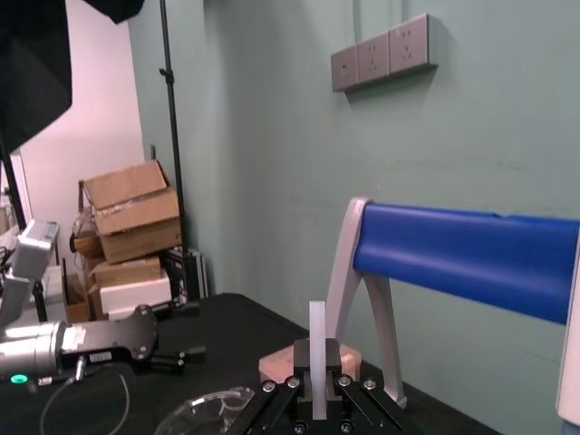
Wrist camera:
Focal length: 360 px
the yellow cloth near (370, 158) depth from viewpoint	Not found.
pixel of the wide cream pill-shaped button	Can't see any wide cream pill-shaped button.
estimated depth of the spot at (262, 252)	133.7 cm.
rod pixel	(317, 348)
depth of the spot at (468, 97)	64.1 cm.
